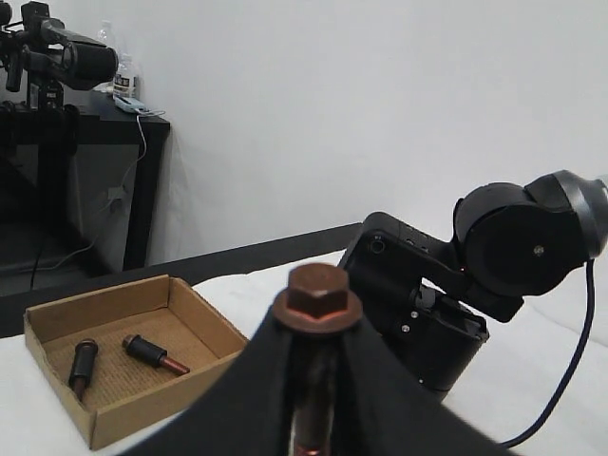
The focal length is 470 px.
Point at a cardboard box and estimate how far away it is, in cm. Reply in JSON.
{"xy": [57, 384], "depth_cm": 39.1}
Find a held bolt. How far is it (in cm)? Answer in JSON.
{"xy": [317, 297], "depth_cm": 9.7}
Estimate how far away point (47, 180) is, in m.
1.988
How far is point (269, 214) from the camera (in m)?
1.076
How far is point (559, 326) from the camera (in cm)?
72.6
